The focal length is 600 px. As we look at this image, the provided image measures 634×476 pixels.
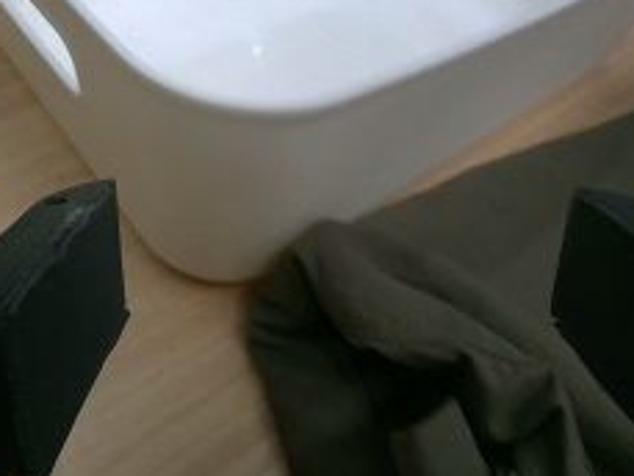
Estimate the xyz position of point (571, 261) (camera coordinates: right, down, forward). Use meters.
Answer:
(0.040, 0.004, 0.097)

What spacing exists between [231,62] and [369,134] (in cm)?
12.8

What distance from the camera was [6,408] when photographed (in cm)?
6.5

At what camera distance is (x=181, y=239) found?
177mm

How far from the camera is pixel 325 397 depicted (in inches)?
7.08

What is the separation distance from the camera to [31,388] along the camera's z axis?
0.07m

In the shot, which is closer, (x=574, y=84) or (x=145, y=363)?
(x=145, y=363)

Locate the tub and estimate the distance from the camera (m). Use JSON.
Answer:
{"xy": [322, 23], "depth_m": 0.284}

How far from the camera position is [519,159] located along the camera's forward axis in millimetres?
236

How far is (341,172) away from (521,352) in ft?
0.22

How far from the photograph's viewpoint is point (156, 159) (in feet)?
0.48

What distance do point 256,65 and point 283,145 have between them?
141mm

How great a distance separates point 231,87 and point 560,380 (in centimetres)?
16.7

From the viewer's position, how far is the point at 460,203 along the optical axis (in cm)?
22.2

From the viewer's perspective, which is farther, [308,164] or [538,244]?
[538,244]

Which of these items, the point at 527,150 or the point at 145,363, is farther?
the point at 527,150

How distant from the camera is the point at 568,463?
0.15 meters

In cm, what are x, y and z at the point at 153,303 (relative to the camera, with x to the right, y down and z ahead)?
(-5.4, 2.1, 19.5)
